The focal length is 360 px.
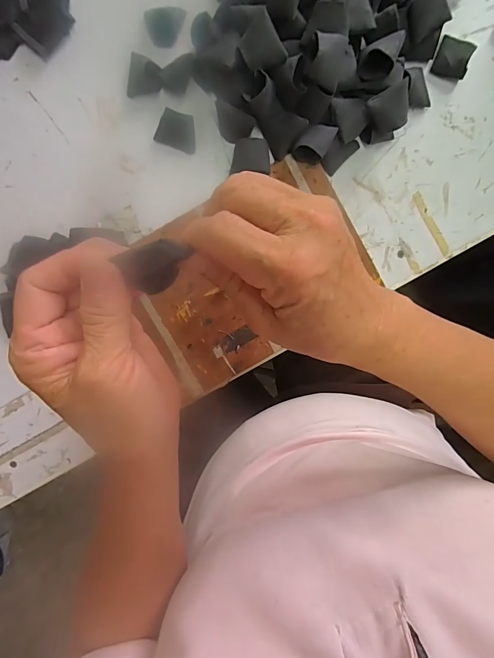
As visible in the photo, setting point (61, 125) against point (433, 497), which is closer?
point (433, 497)

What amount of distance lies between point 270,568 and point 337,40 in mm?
421

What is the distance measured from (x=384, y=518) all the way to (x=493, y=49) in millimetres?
483

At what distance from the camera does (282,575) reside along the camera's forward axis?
200 millimetres

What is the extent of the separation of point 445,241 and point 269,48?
26.5 cm

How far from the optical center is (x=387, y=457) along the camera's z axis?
28.1 cm

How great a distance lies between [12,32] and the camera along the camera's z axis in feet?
1.219

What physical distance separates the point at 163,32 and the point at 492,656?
0.541 m

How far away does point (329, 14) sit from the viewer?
32.4 centimetres

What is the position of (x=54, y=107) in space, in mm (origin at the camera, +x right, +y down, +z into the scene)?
(-209, -241, 387)

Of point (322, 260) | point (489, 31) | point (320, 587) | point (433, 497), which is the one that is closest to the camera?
point (322, 260)

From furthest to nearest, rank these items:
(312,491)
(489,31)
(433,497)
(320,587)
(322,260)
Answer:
1. (489,31)
2. (312,491)
3. (433,497)
4. (320,587)
5. (322,260)

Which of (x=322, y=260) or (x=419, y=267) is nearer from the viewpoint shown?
(x=322, y=260)

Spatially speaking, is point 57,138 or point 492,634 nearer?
point 492,634

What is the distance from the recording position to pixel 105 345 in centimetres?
15.5

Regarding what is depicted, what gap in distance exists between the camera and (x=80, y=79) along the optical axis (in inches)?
15.19

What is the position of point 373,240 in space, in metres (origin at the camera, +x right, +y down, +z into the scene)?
(0.140, -0.097, 0.394)

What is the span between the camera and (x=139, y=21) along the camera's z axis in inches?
15.03

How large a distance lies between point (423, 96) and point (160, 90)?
0.915 ft

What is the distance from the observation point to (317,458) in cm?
30.0

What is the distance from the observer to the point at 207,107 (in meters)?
0.389

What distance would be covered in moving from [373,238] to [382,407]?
184 mm

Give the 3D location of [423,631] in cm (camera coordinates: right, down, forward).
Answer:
(7.8, 13.3, 15.7)
